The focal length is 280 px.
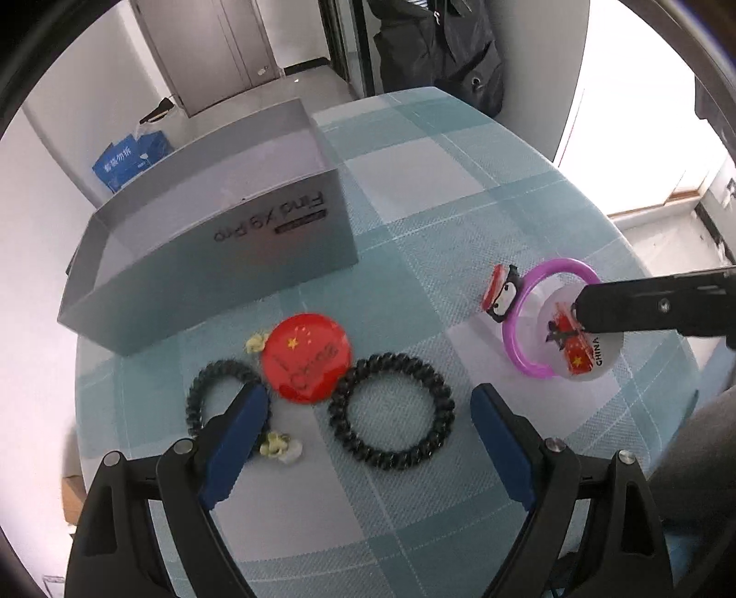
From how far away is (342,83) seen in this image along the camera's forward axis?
4.130ft

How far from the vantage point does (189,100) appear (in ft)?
4.625

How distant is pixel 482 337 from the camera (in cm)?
12.4

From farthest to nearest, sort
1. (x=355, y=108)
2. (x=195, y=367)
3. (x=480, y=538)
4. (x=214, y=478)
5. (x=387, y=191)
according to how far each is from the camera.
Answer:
(x=355, y=108), (x=387, y=191), (x=195, y=367), (x=480, y=538), (x=214, y=478)

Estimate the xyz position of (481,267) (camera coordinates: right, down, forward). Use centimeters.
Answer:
(6.0, -2.4, 13.9)

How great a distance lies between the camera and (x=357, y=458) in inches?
4.21

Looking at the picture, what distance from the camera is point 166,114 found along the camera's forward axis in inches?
32.43

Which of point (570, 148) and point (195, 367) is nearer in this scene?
point (195, 367)

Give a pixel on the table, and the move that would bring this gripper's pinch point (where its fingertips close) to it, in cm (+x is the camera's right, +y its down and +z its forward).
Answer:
(460, 193), offset (6.0, -11.1, 3.2)

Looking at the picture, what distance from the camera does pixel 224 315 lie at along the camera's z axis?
0.477 feet

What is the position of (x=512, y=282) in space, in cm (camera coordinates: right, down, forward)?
(6.1, -1.3, 10.7)

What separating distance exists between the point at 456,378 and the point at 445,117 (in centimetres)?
22.5

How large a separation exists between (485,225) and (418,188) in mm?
49

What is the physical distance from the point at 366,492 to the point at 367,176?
18.5cm

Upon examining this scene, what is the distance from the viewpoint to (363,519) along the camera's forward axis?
97 mm

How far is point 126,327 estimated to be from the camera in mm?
120

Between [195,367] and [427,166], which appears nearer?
[195,367]

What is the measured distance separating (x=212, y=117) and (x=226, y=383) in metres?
2.093
